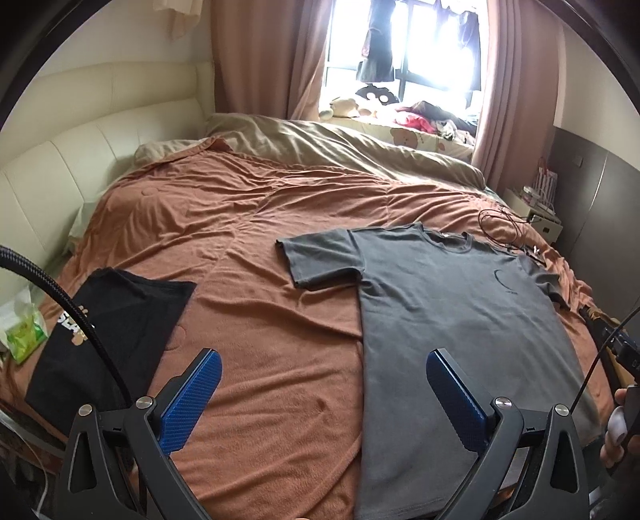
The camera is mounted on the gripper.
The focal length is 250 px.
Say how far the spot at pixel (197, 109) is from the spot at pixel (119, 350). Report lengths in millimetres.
About 1492 mm.
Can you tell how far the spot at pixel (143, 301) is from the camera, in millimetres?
Around 342 mm.
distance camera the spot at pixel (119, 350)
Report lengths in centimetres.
About 26.1 cm from the camera.
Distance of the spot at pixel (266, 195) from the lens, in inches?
Estimated at 29.0 in.
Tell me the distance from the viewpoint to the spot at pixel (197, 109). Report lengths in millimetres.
Close to 1108 mm.
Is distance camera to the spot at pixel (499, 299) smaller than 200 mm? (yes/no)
No.
